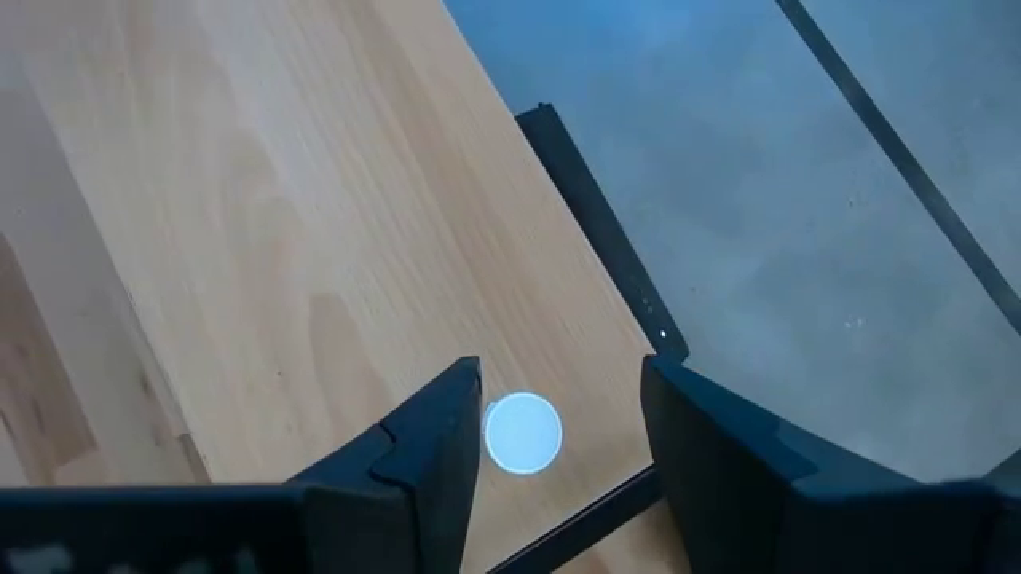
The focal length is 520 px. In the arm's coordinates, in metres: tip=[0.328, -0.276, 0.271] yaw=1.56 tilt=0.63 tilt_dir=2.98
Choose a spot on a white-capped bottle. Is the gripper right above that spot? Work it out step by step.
White-capped bottle: pixel (522, 431)
Where the gripper would land: (532, 393)
Gap right in the image ≈ -0.004 m
Gap up in the image ≈ -0.012 m
Image right, in the arm's axes = (cos(yaw), sin(yaw)) = (cos(1.56), sin(1.56)) = (0.011, 1.000)
Image up, in the arm's axes = (-sin(yaw), cos(yaw)) = (-1.000, 0.011)
Move = gap right × image right + gap up × image up = -0.004 × (0.011, 1.000) + (-0.012) × (-1.000, 0.011) = (0.012, -0.004) m
Goal = tip + move = (0.328, -0.276) + (0.012, -0.004) = (0.340, -0.280) m
Length of the move = √(0.012² + (-0.004)²) = 0.013 m
Lined up (within 0.02 m)? 0.013 < 0.02, so yes
